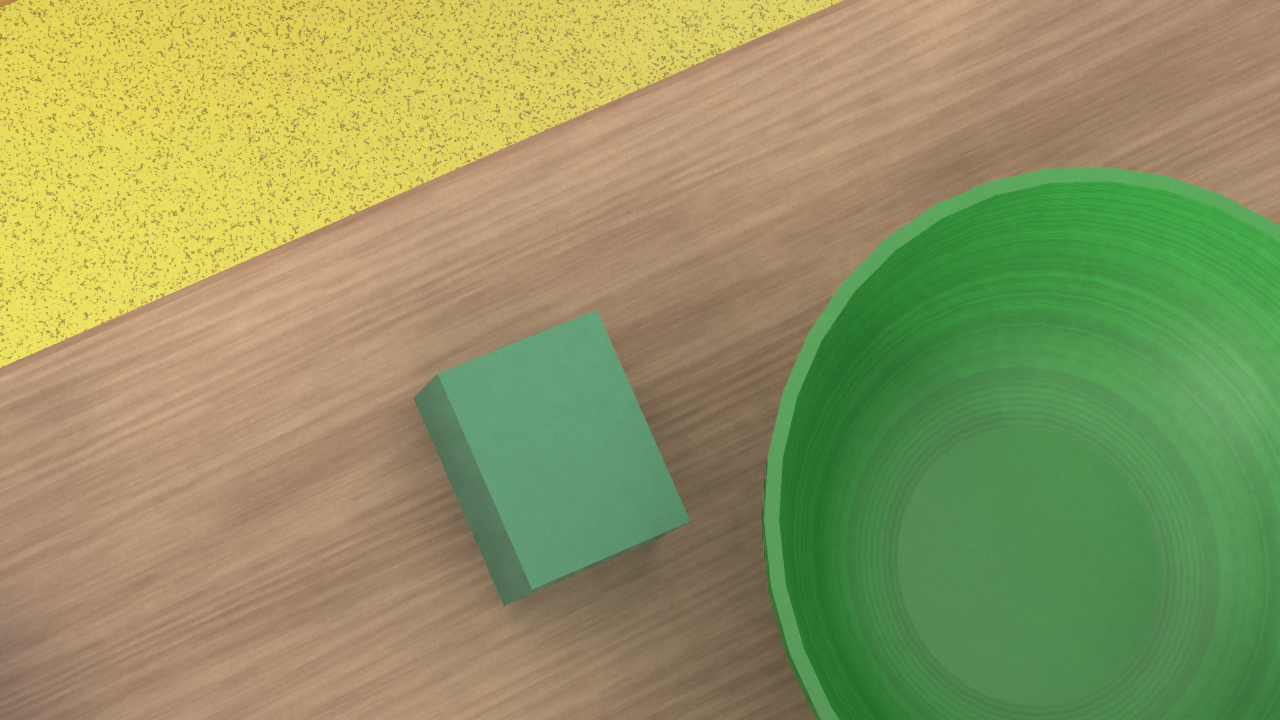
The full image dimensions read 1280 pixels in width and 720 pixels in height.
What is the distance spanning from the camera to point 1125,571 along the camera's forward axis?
65.8 cm

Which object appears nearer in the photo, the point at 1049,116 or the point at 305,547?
the point at 305,547

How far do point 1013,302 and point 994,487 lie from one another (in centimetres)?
4.0

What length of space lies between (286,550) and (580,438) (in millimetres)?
63

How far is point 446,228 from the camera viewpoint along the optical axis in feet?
2.09

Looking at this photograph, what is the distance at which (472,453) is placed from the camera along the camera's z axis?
60.4 centimetres

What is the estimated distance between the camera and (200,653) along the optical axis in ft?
1.99

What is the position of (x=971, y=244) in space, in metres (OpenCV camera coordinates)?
(0.068, -0.024, 0.630)

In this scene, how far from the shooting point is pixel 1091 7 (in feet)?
2.26

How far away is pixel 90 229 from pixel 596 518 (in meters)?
0.96

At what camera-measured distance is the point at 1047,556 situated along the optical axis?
65.4 centimetres

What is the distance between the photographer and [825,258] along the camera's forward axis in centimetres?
65.9

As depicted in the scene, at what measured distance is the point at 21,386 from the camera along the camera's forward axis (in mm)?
609

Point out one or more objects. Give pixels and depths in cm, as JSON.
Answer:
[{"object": "block", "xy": [550, 457], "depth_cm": 60.8}]

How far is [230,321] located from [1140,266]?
0.621 ft

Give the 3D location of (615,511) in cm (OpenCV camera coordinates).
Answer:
(-0.5, 3.0, 60.9)

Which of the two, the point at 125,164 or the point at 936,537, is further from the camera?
the point at 125,164

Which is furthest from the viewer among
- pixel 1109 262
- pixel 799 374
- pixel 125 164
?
pixel 125 164
